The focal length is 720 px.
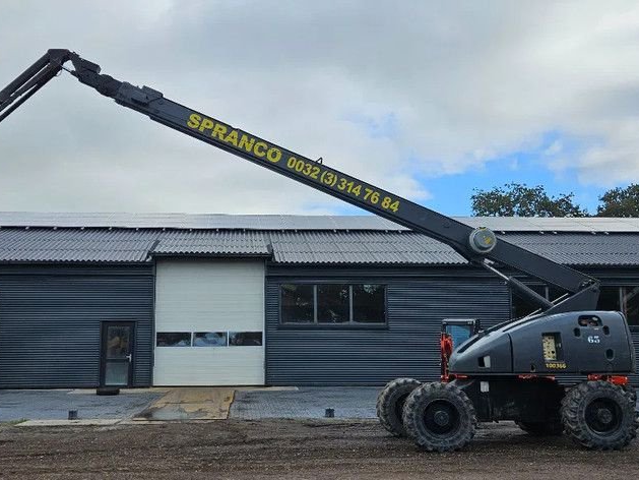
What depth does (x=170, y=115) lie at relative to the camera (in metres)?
10.9

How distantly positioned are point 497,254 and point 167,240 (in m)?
12.9

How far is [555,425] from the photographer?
1171 centimetres

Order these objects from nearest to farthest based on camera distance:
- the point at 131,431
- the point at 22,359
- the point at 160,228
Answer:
the point at 131,431, the point at 22,359, the point at 160,228

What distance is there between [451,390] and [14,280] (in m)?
14.5

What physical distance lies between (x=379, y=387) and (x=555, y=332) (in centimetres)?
1019

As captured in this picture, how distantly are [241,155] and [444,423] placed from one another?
4.95m

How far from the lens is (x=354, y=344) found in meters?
20.8

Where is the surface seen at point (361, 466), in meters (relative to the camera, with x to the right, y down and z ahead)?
(0.54, 2.94, 9.43)

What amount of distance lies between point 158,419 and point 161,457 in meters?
4.15

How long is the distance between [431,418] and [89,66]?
725 cm

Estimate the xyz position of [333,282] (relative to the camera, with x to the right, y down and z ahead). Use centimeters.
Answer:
(40, 122, 2092)

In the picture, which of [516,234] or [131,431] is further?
[516,234]

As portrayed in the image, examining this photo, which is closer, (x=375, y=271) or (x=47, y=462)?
(x=47, y=462)

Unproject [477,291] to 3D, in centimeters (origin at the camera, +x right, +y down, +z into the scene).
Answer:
(467, 152, 2163)

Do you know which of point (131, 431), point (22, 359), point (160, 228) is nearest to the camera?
point (131, 431)

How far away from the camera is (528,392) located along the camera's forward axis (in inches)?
438

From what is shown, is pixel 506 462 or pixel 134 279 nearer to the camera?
pixel 506 462

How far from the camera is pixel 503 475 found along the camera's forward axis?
29.1 ft

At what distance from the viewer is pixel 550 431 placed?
1190 centimetres

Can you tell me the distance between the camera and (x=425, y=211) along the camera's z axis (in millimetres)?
11678

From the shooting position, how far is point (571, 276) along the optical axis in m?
11.8

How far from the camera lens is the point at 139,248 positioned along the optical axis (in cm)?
2149
